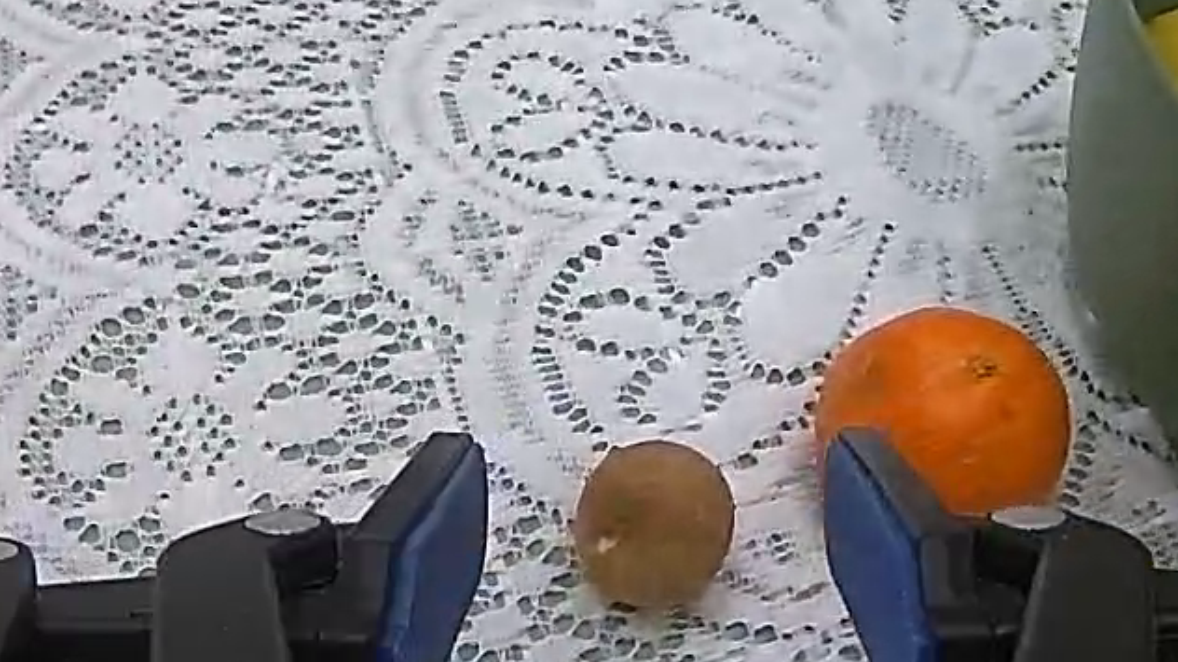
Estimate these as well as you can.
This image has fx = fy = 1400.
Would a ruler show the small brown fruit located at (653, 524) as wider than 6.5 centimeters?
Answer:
no
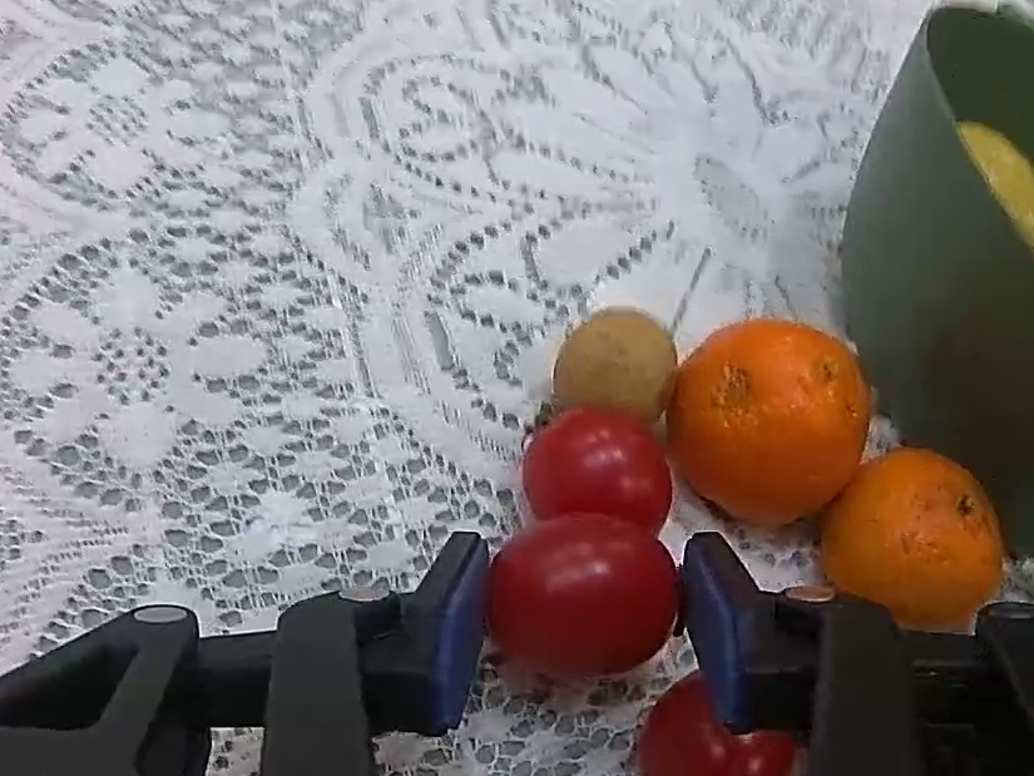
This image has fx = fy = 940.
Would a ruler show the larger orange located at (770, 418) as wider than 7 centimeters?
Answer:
no
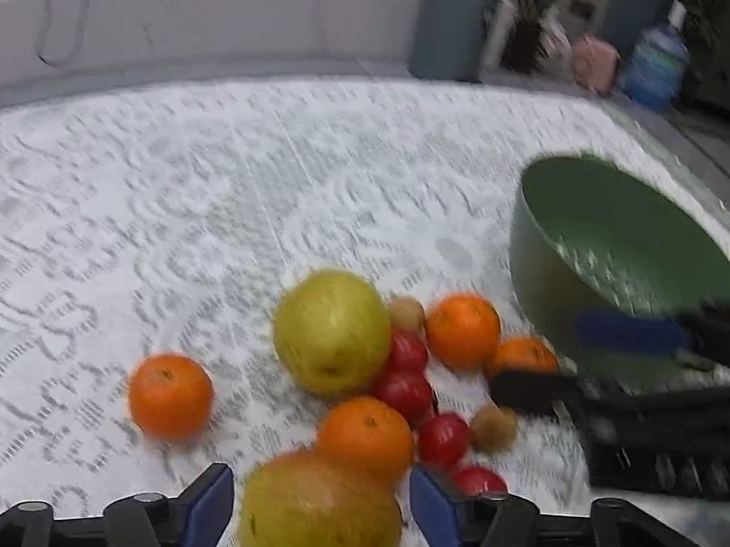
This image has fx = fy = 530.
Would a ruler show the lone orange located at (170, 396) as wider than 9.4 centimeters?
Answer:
no
